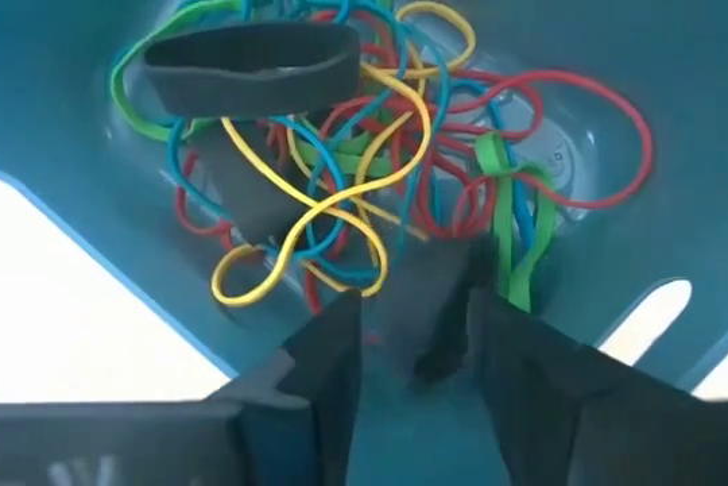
| jaw alignment to the teal bin seen at 701,61 (inches; count right and up as positive) | [2.5, 2.3] |
| fingertip approach offset of the teal bin seen at 701,61 (inches) | 0.4 |
